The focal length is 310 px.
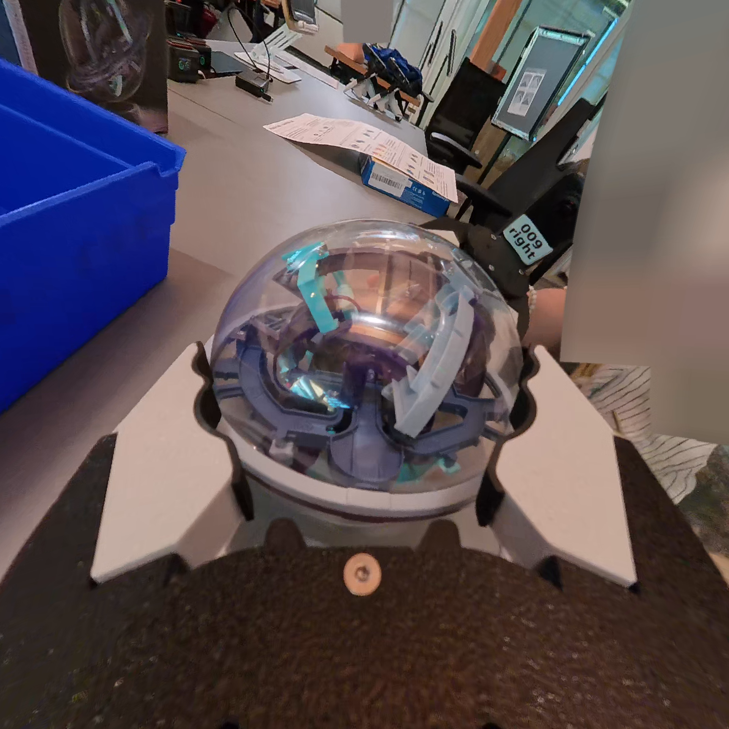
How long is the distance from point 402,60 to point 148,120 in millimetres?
2626

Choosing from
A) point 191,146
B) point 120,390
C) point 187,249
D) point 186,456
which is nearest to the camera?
point 186,456

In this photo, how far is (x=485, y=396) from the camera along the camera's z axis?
4.82 inches

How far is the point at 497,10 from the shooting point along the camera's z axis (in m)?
2.63

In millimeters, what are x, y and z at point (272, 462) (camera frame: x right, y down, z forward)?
(-32, 34, 108)

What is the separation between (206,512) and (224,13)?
4540 mm

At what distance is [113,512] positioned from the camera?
0.06 metres

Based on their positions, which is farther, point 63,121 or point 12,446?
point 63,121

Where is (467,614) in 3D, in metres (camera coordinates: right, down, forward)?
(0.015, 0.037, 0.046)

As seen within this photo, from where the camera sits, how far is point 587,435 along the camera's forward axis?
8.1 cm

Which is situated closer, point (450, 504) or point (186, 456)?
point (186, 456)

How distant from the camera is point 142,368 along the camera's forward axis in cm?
20.6

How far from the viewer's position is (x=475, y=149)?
153.37 inches

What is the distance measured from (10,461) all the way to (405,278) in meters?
0.21

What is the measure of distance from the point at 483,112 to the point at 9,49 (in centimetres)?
316.5

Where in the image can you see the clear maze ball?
[366,355]

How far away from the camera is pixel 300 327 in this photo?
12.1cm

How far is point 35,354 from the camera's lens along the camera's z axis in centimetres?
16.2
